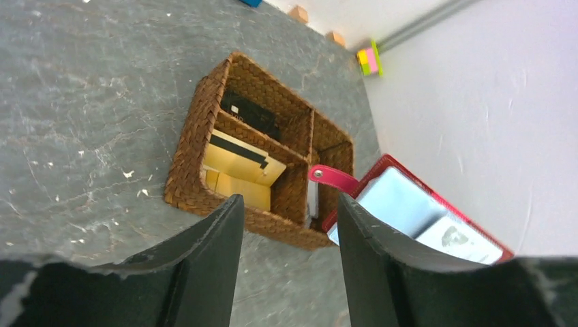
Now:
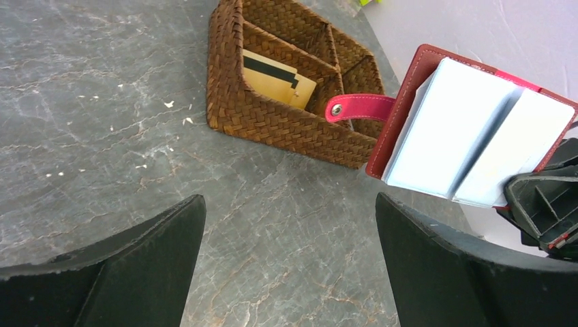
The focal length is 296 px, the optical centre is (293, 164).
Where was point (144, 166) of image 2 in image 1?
[81, 241]
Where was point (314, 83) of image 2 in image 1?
[284, 166]
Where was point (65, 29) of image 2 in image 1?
[39, 90]
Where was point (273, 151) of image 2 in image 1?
hidden
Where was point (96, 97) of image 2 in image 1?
[50, 163]
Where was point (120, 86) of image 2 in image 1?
[80, 153]
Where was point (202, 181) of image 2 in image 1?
hidden
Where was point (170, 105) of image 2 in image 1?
[128, 175]
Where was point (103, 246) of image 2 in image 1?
on the gripper
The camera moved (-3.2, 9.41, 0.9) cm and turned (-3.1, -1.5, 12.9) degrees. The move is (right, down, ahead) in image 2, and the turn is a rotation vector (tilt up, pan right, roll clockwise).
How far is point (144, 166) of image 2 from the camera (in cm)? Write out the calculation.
In image 1: (81, 241)
Lens distortion: small
Without the rotation = (81, 241) rotated by (3.1, 1.5, -12.9) degrees = (116, 266)
Disparity in y = 266 − 166 = 100 px
Pixels from centre = 266 − 164 = 102 px
Depth = (focal length × move down − pixels from centre × move ahead) / disparity = (296 × 9.41 − 102 × 0.9) / 100 = (2785.36 − 91.8) / 100 = 2693.56 / 100 = 26.9 cm
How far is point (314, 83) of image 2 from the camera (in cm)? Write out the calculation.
In image 1: (284, 166)
Lens distortion: small
Without the rotation = (284, 166) rotated by (3.1, 1.5, -12.9) degrees = (291, 151)
Disparity in y = 151 − 83 = 68 px
Pixels from centre = 151 − 164 = -13 px
Depth = (focal length × move down − pixels from centre × move ahead) / disparity = (296 × 9.41 − (-13) × 0.9) / 68 = (2785.36 − (-11.7)) / 68 = 2797.06 / 68 = 41.1 cm
